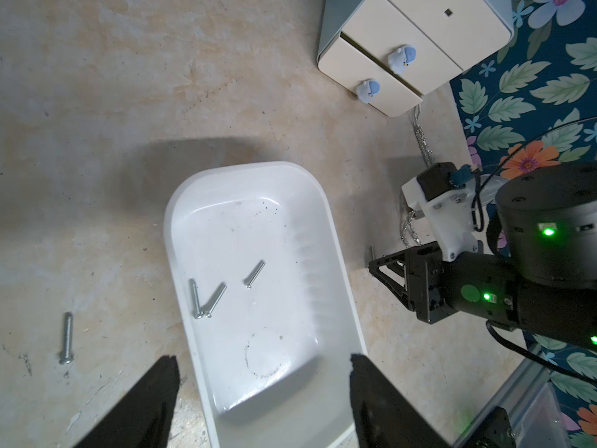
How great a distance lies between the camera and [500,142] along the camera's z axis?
580 millimetres

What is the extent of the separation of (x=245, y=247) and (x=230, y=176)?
0.082 meters

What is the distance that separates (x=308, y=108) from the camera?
35.9cm

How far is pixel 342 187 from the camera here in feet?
1.208

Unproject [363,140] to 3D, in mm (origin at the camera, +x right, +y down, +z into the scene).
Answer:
(101, -123, 410)

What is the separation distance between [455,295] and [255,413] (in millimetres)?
220

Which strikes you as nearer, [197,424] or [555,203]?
[555,203]

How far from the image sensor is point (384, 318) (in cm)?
36.8

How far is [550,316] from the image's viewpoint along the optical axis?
19.4 centimetres

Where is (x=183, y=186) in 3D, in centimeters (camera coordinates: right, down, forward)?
(-9.0, -2.7, 18.6)

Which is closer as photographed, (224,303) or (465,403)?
(224,303)

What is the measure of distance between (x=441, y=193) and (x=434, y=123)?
12.82 inches

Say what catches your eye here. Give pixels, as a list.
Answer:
- storage box (169, 217)

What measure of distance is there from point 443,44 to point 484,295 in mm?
290

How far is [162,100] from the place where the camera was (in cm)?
25.1

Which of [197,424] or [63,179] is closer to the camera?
[63,179]

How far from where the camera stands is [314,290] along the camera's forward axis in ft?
0.982

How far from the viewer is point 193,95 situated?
0.271 metres
